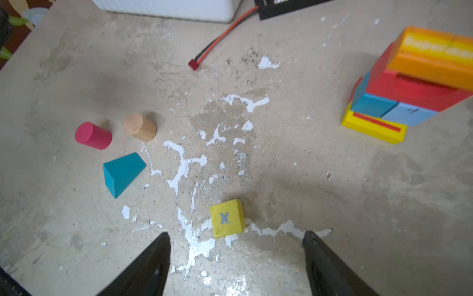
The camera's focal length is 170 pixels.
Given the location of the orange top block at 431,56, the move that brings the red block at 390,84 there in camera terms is 0.5 cm to the right, 1.0 cm up and 2.6 cm back.
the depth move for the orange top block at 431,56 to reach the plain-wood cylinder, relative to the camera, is farther
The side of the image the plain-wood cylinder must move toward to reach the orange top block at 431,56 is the right.
